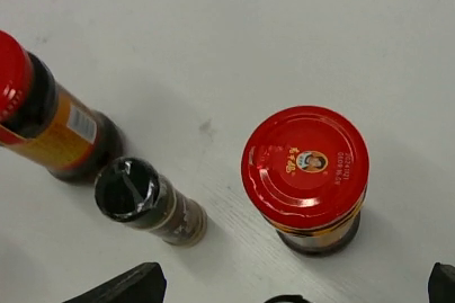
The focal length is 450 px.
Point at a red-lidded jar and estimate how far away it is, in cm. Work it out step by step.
Location: (305, 162)
Edge pixels: (243, 166), (365, 191)
Size in the image = sqrt((365 - 243)**2 + (191 - 166)**2) = 125 px
Real size ~ 6.3 cm
Depth = focal length * real size / size in the image = 450 * 6.3 / 125 = 22.7 cm
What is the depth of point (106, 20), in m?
0.42
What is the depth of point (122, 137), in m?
0.39
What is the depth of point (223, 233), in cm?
36.0
